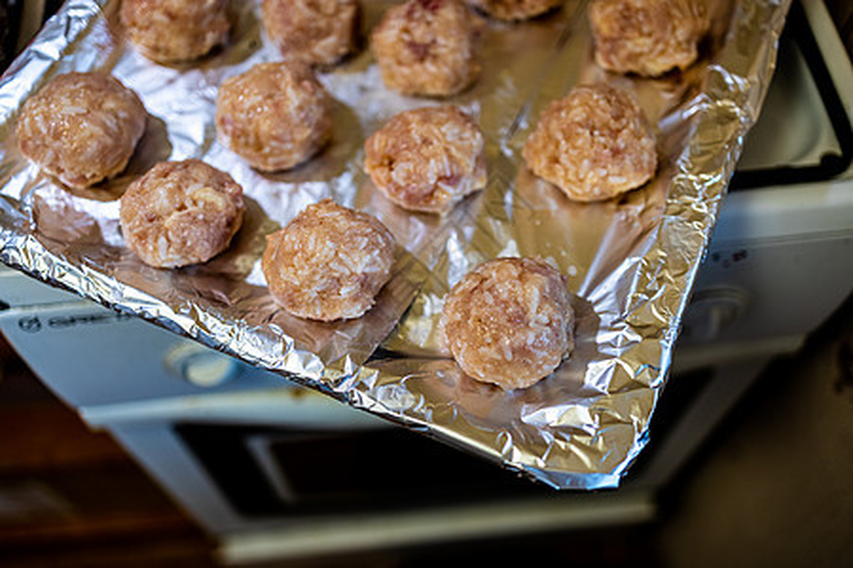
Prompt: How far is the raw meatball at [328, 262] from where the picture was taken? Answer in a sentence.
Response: The camera is 0.451m from the raw meatball at [328, 262].

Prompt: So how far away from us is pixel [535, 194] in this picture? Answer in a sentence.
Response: It's about 0.493m away.

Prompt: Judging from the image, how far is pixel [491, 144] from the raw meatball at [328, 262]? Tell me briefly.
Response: Around 0.097m.

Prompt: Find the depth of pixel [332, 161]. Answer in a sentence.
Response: The camera is 0.506m from pixel [332, 161].

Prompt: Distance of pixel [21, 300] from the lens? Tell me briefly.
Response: About 0.473m.

